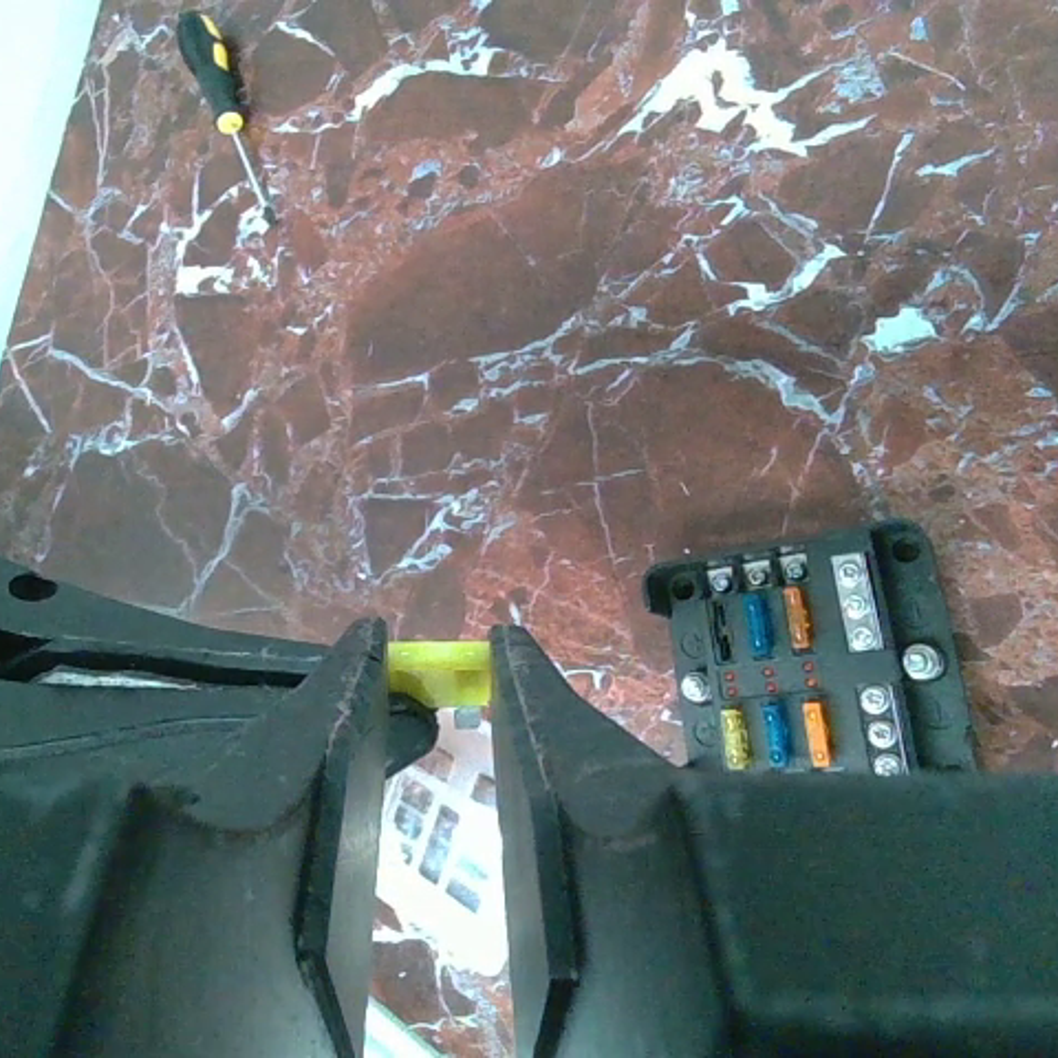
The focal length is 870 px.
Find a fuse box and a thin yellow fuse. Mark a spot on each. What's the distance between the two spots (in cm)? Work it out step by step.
Fuse box: at (812, 644), depth ≈ 26.5 cm
Thin yellow fuse: at (735, 728), depth ≈ 27.2 cm
Gap across the image ≈ 3.5 cm
Depth gap = 27.2 - 26.5 = 0.7 cm
Distance = √(gap across the image² + depth gap²) = √(3.5² + 0.7²) = 3.6 cm
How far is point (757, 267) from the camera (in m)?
0.316
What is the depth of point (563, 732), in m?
0.094
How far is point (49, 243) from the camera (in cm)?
60.3
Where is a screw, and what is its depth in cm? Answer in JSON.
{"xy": [695, 688], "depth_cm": 28.9}
